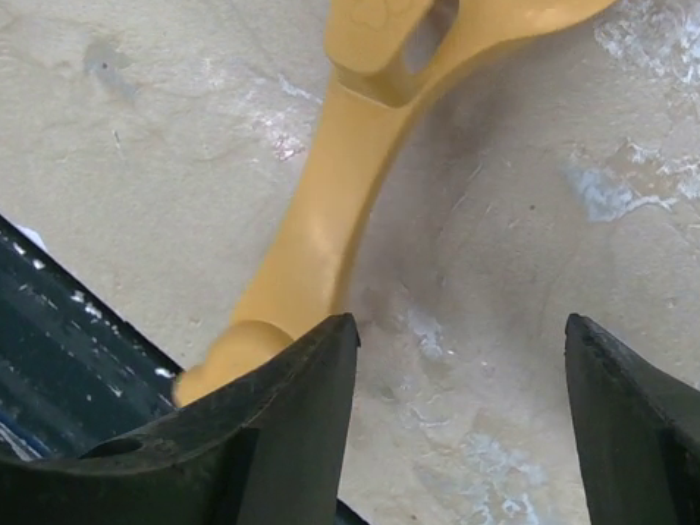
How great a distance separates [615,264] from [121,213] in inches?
6.50

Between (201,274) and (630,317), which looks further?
(201,274)

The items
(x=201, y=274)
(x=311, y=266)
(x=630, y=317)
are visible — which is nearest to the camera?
(x=311, y=266)

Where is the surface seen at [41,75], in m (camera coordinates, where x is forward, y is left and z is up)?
(0.230, 0.100, 0.062)

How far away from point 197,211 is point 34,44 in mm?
76

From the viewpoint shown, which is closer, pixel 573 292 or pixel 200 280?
pixel 573 292

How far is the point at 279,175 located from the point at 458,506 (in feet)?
0.42

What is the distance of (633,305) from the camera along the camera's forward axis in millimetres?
183

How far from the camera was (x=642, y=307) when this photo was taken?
0.18m

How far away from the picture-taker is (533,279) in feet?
0.63

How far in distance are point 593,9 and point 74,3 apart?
0.17m

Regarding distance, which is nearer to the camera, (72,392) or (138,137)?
(138,137)

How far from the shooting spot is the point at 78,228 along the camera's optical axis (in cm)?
24.0

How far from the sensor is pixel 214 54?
0.21 meters

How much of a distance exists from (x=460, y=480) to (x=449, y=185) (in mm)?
101

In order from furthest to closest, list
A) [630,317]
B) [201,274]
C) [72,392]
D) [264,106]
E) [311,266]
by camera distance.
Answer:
[72,392]
[201,274]
[264,106]
[630,317]
[311,266]

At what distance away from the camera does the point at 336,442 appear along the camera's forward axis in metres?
0.13

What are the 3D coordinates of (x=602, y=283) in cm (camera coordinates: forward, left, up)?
(18.4, -7.7, -0.7)

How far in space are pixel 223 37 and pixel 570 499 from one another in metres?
0.19

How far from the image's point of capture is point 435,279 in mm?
201

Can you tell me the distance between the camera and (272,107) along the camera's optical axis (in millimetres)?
206

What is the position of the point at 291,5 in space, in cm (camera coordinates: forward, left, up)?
(19.6, 1.7, 7.8)

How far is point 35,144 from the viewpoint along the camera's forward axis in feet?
0.78
